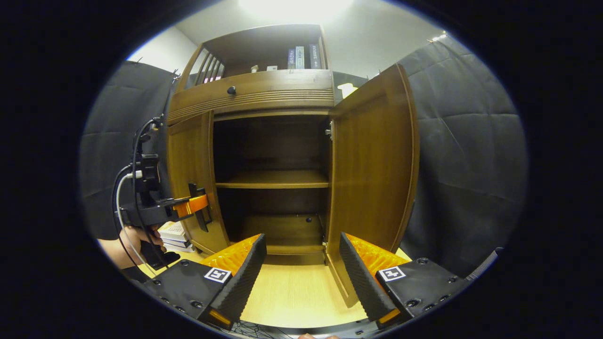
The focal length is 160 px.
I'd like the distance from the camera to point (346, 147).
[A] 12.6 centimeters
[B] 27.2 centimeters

B

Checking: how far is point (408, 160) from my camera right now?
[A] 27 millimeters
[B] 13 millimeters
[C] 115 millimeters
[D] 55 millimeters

C

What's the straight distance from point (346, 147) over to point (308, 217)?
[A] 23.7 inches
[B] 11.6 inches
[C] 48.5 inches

A

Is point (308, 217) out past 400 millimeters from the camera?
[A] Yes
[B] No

A

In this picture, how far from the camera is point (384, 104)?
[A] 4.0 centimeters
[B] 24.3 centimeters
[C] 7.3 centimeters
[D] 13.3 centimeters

D

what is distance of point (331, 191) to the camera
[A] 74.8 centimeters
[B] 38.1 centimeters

B

